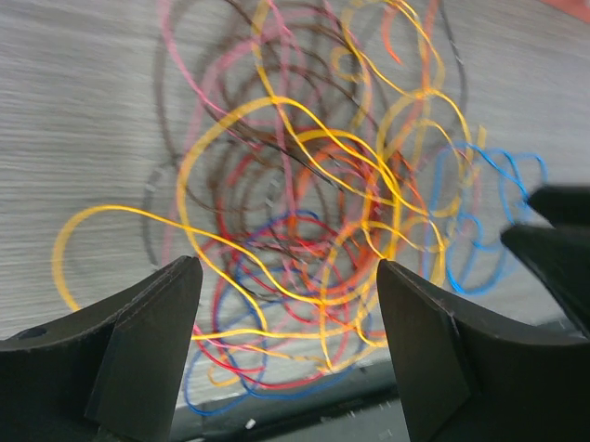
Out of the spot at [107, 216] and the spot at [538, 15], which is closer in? The spot at [107, 216].
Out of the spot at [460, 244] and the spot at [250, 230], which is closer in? The spot at [250, 230].
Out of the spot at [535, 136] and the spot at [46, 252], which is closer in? The spot at [46, 252].
